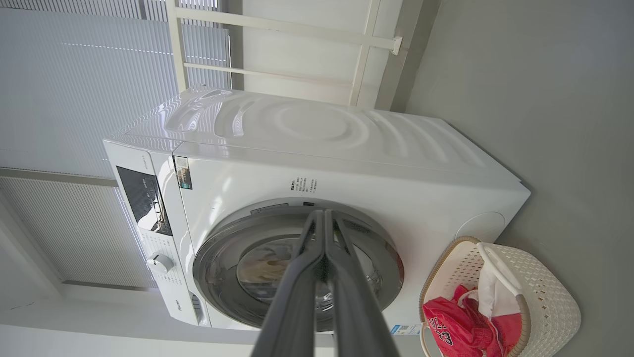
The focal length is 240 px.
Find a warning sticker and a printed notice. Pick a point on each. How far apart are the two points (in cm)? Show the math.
Warning sticker: pixel (181, 164), depth ~ 45.3 cm
Printed notice: pixel (302, 184), depth ~ 46.8 cm
Gap in the image plane ~ 22.8 cm
Depth gap = 46.8 - 45.3 = 1.5 cm
Distance = sqrt(gap in the image plane**2 + depth gap**2) = sqrt(22.8**2 + 1.5**2) = 22.8 cm
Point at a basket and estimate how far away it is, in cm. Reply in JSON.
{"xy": [549, 309], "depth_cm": 36.3}
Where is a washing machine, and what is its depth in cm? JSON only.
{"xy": [234, 160], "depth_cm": 44.9}
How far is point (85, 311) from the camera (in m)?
1.90
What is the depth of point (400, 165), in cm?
50.3
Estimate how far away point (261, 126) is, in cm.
58.1
